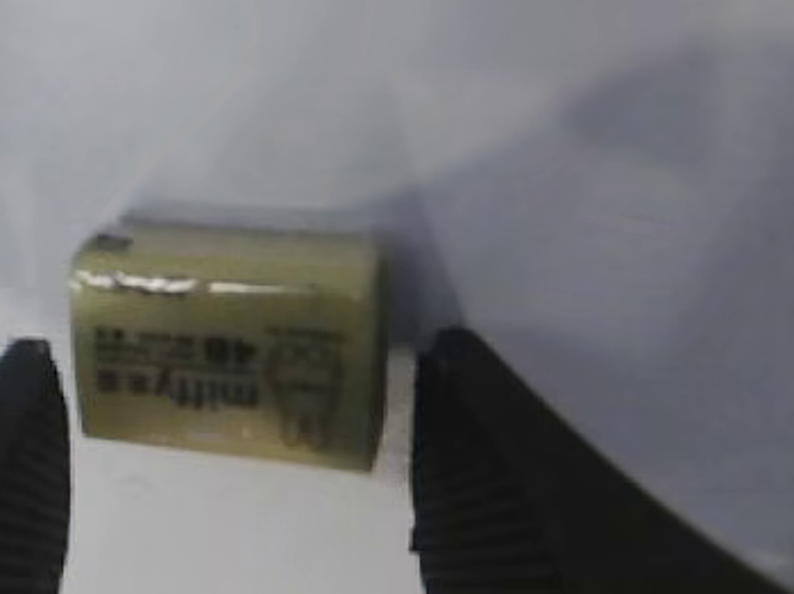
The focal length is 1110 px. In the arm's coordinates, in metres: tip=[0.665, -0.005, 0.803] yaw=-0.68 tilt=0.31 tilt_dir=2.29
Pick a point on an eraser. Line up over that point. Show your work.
Eraser: at (227, 345)
Spot straight below the gripper: (236, 368)
Error right in the image ~ 0.003 m
Error up in the image ~ 0.011 m
Image right, in the arm's axes = (cos(yaw), sin(yaw)) = (cos(-0.68), sin(-0.68)) = (0.778, -0.629)
Image up, in the arm's axes = (-sin(yaw), cos(yaw)) = (0.629, 0.778)
Move = error right * image right + error up * image up = 0.003 * (0.778, -0.629) + 0.011 * (0.629, 0.778) = (0.009, 0.007) m
Target = tip + move = (0.665, -0.005) + (0.009, 0.007) = (0.674, 0.002) m
Distance to move = sqrt(0.009**2 + 0.007**2) = 0.011 m
Lined up to begin with (within 0.02 m)? 0.011 < 0.02, so yes
